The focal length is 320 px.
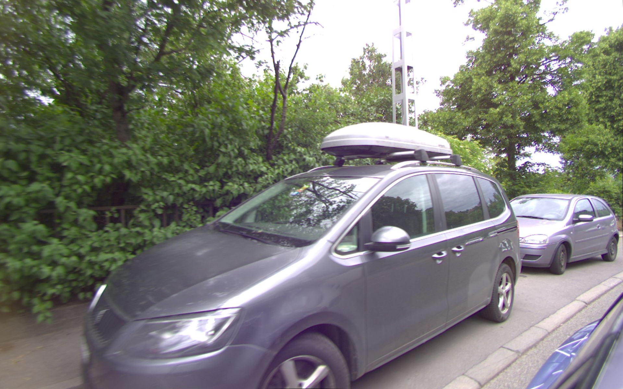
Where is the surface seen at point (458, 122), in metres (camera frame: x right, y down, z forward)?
(7.40, -3.24, 15.82)

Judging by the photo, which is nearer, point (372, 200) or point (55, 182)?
point (372, 200)

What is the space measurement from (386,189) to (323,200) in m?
1.50

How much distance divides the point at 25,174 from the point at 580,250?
887 cm

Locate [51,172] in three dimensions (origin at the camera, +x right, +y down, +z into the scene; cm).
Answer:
(-249, -17, 313)

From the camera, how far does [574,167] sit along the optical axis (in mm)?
32693

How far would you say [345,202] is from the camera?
2.30m

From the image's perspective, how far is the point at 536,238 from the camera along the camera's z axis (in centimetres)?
577

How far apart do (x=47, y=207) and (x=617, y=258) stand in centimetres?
1018

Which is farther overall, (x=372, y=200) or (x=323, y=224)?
(x=323, y=224)

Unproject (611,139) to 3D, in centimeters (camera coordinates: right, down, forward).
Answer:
(2023, -329, 2141)

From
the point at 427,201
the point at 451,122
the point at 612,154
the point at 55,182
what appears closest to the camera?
the point at 427,201

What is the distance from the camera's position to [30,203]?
10.1 feet

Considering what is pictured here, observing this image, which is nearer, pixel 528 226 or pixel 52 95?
pixel 52 95

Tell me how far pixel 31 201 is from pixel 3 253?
0.48 meters

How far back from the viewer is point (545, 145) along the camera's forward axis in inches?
665

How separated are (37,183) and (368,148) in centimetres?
305

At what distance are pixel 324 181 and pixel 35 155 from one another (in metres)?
2.79

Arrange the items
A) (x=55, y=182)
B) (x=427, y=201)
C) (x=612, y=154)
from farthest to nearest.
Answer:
(x=612, y=154) > (x=55, y=182) > (x=427, y=201)

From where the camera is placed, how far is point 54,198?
9.63ft

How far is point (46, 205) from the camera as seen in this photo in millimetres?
3468

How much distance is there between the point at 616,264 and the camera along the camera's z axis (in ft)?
21.3

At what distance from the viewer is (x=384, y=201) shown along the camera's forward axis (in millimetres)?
2503
